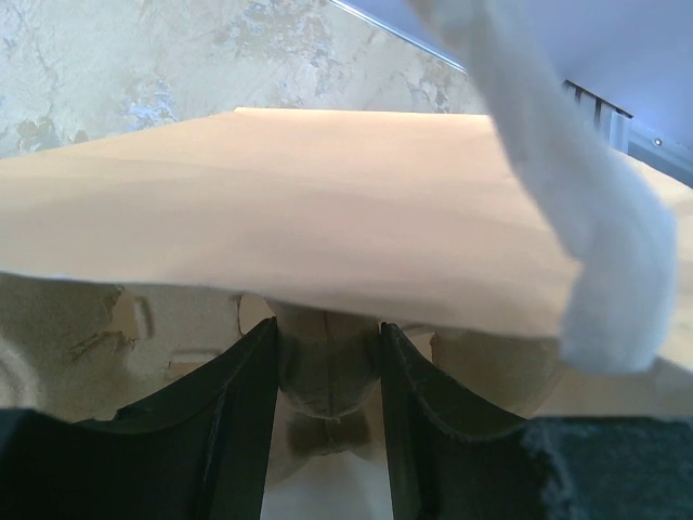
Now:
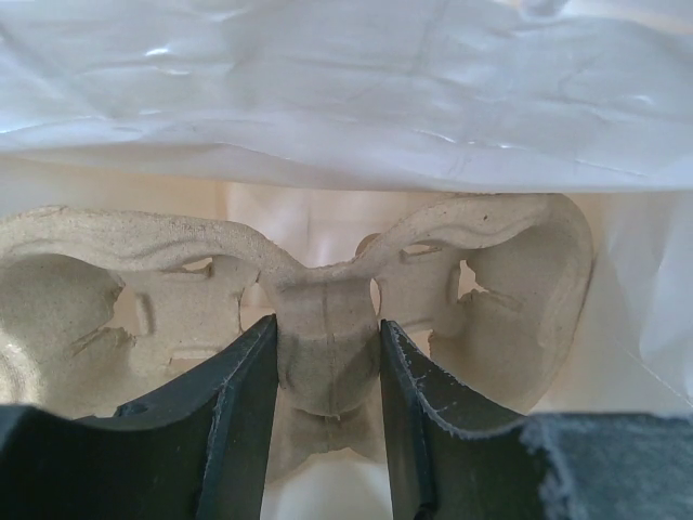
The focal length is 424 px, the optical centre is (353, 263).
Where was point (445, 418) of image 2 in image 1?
on the gripper
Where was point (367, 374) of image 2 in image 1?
moved
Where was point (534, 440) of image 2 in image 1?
on the gripper
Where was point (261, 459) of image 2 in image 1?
on the gripper
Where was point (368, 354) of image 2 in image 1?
moved
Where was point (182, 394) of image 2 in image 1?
on the gripper
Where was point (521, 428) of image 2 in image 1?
on the gripper
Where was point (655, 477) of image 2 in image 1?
on the gripper
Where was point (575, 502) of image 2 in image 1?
on the gripper
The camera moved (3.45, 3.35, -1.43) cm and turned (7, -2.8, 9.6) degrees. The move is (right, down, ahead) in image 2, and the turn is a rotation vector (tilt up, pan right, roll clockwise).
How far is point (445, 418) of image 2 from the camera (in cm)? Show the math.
Match in image 1: it moves with the camera, so can't triangulate
Depth by eye: about 7.0 cm
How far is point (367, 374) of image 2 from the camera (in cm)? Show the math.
Match in image 1: it moved, so can't triangulate
Depth by eye: about 13.8 cm
